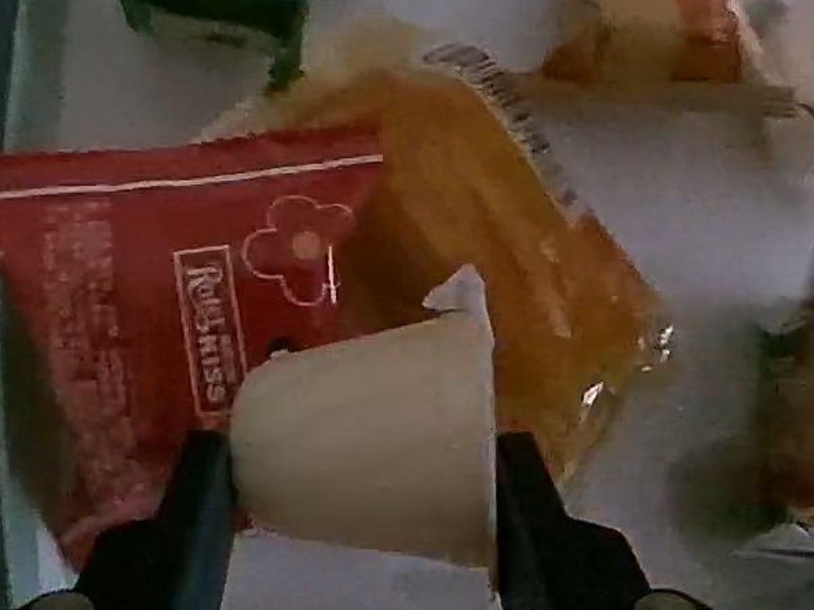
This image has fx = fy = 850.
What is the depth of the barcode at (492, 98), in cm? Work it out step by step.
Physical span ≈ 3.6 cm
Endpoints: (440, 44), (567, 176)
Span in pixels = √((567 - 440)² + (176 - 44)²) = 183 px
Depth = focal length · physical span / span in pixels = 850 · 3.6 / 183 = 16.7 cm
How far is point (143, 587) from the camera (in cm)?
8.3
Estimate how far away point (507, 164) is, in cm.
15.3
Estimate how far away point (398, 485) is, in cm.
11.0
